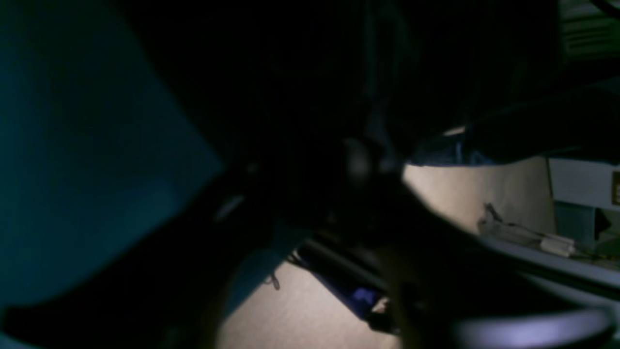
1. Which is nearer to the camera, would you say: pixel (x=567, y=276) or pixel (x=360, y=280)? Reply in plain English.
Comparing pixel (x=567, y=276) with pixel (x=360, y=280), the nearer to the camera is pixel (x=567, y=276).
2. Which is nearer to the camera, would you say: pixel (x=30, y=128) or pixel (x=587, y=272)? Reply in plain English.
Comparing pixel (x=30, y=128) with pixel (x=587, y=272), the nearer to the camera is pixel (x=30, y=128).
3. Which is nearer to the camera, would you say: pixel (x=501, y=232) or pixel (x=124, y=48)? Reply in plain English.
Comparing pixel (x=501, y=232) with pixel (x=124, y=48), the nearer to the camera is pixel (x=124, y=48).
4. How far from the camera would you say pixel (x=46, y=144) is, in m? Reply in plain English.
The camera is separated from pixel (x=46, y=144) by 0.082 m.
